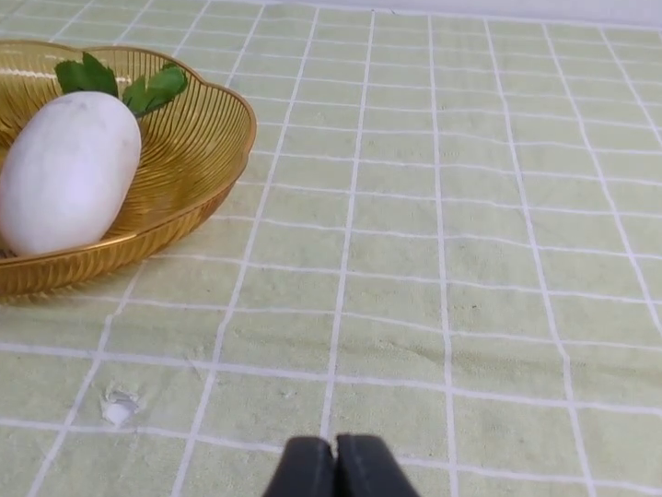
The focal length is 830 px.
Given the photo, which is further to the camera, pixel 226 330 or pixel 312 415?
pixel 226 330

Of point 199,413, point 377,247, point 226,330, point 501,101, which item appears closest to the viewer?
point 199,413

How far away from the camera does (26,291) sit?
1.142 feet

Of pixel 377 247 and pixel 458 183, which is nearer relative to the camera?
pixel 377 247

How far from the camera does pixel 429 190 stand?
474 mm

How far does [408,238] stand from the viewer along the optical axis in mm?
431

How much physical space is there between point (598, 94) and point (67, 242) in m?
0.398

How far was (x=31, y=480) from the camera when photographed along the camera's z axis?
285mm

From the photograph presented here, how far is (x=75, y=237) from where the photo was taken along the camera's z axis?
37.3cm

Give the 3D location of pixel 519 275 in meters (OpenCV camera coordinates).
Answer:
(0.092, 0.013, 0.408)

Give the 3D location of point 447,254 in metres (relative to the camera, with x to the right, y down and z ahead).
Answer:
(0.058, 0.003, 0.419)

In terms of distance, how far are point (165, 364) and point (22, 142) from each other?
0.138 metres

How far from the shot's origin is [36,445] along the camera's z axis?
29.9cm

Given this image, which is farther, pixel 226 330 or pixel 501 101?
pixel 501 101

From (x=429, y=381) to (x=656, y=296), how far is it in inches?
5.20

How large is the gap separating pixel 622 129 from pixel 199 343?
34.0 centimetres

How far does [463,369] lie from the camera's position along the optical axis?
13.63 inches

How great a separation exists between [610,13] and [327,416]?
54.6 cm

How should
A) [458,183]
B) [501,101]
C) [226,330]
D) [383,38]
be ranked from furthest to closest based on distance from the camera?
[383,38]
[501,101]
[458,183]
[226,330]

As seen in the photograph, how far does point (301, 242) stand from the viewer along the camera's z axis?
422 millimetres

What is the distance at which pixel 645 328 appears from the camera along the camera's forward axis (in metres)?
0.377

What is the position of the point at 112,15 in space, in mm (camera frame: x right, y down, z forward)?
(-180, -192, 693)

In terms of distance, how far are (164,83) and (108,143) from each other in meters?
0.099
